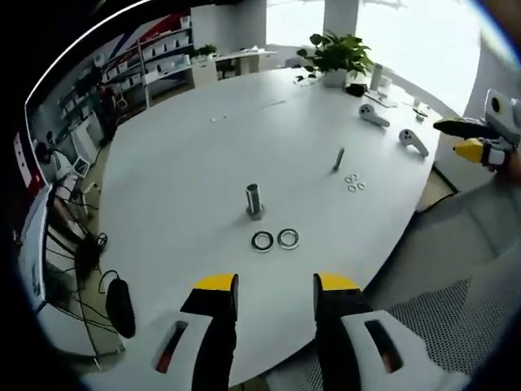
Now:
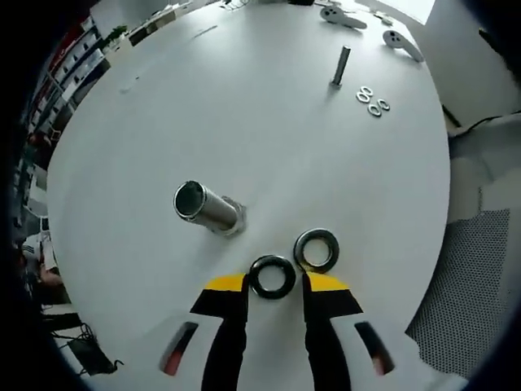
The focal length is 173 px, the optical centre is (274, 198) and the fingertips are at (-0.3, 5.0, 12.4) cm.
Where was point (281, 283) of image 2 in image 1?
[266, 245]
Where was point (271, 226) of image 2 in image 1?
[273, 221]
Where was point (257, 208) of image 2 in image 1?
[270, 213]
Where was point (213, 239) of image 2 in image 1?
[244, 217]
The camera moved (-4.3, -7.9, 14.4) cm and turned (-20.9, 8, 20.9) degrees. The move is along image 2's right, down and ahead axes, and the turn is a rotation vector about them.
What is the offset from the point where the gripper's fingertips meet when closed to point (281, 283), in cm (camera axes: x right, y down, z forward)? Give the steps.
In image 1: (266, 245)
Lens distortion: small
With the camera's turn undone = (266, 245) rotated by (20.9, -8, -20.9) degrees = (248, 186)
Shift in y = 186 − 283 = -97 px
Pixels from centre = 186 − 198 = -12 px
Depth = (focal length × move down − pixels from centre × move ahead) ÷ shift = (173 × (-7.9) − (-12) × 14.4) ÷ (-97) = (-1366.7 − (-172.8)) ÷ (-97) = -1193.9 ÷ (-97) = 12.3 cm
Right of the camera ≈ 0.6 cm
Down from the camera ≈ 6.6 cm
Offset = (right, down, depth) − fingertips = (0.6, 6.6, 12.3) − (-0.3, 5.0, 12.4) = (0.9, 1.6, -0.1) cm
If I closed now, would that point be between the fingertips? maybe
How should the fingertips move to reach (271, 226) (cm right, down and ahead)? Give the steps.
In image 1: (273, 221)
Lens distortion: small
With the camera's turn undone = (273, 221) rotated by (20.9, -8, -20.9) degrees = (246, 162)
Shift in y = 162 − 226 = -64 px
Pixels from centre = 162 − 198 = -36 px
Depth = (focal length × move down − pixels from centre × move ahead) ÷ shift = (173 × (-7.9) − (-36) × 14.4) ÷ (-64) = (-1366.7 − (-518.4)) ÷ (-64) = -848.3 ÷ (-64) = 13.3 cm
Right of the camera = (x − centre x) × depth ÷ focal length = (271 − 274) × 13.3 ÷ 173 = -0.2 cm
Down from the camera = (y − centre y) × depth ÷ focal length = (226 − 198) × 13.3 ÷ 173 = 2.2 cm
Offset = (right, down, depth) − fingertips = (-0.2, 2.2, 13.3) − (-0.3, 5.0, 12.4) = (0.1, -2.8, 0.9) cm
If I closed now, would that point be between the fingertips? no
